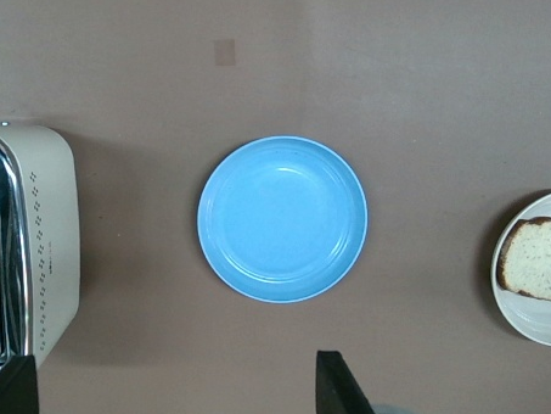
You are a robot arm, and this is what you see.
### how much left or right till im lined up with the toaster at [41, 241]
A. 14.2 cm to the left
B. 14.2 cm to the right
A

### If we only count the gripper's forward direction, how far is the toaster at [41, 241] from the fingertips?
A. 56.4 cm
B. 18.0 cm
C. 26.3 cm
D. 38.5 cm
C

